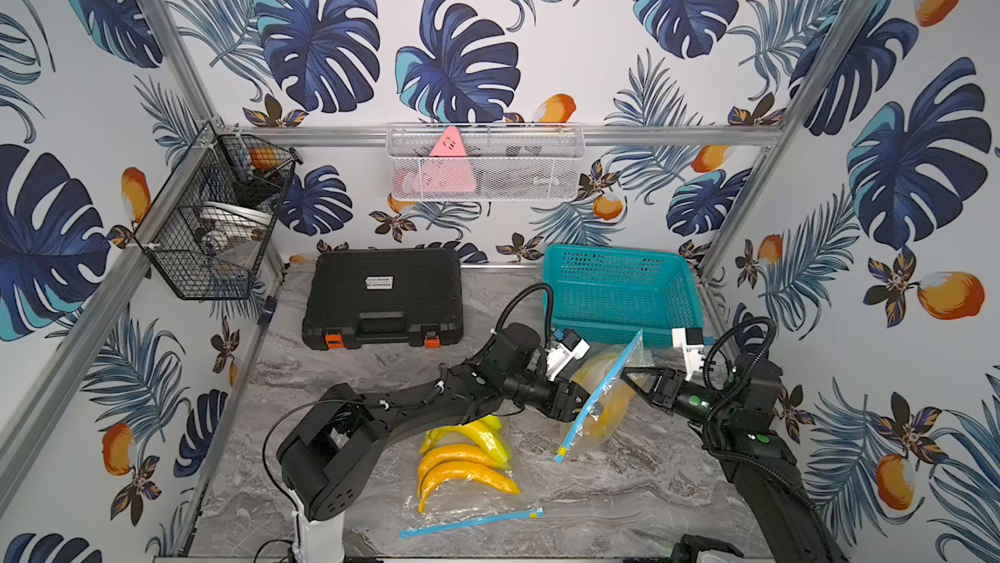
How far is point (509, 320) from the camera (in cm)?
112.8
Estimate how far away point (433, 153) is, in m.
0.909
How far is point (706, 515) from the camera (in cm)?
83.6
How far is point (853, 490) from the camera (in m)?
0.786
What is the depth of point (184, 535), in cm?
85.9
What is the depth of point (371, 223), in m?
1.174
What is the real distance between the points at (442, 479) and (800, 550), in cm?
55.8
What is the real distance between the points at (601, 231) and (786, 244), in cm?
40.8
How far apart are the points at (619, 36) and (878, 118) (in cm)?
44.9
